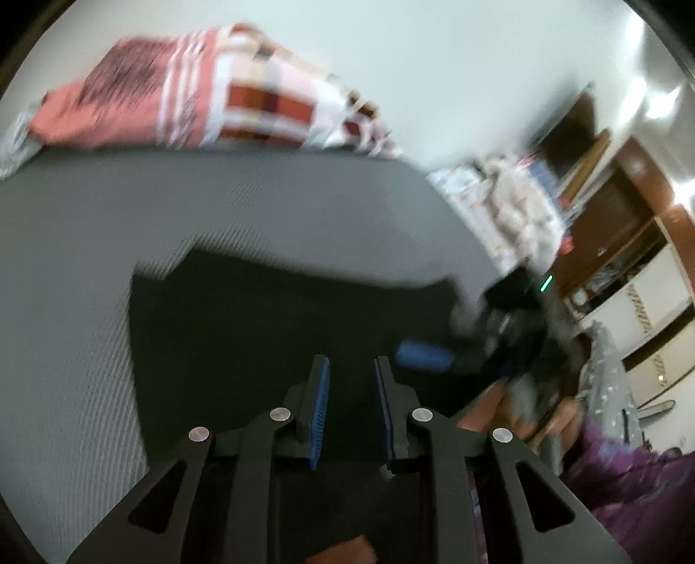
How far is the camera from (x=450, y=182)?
89.2cm

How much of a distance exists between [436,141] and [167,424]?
1.004 meters

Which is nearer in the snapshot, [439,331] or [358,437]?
[358,437]

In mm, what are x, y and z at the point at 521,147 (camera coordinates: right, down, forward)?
(883, -741, 1007)

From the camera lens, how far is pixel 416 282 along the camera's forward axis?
1.221ft

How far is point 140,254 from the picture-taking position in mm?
199

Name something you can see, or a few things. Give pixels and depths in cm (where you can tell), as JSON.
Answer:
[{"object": "patterned pillow", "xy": [209, 91], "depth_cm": 25.3}, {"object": "dark pants", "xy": [269, 313], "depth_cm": 21.9}, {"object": "grey bed mat", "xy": [87, 226]}]

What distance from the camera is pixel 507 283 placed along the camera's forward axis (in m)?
0.248

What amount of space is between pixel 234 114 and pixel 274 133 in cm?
8.1

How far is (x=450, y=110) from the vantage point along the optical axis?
26.93 inches

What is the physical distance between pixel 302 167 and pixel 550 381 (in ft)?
1.479

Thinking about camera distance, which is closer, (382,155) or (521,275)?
(521,275)

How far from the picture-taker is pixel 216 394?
16.3cm

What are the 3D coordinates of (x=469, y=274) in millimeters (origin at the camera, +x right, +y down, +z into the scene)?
(231, -34, 474)

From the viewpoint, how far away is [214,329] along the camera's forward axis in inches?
7.33

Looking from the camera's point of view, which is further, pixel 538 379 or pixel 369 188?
pixel 369 188

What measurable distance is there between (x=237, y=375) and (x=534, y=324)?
8.47 inches

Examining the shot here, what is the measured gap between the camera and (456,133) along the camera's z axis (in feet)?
2.591
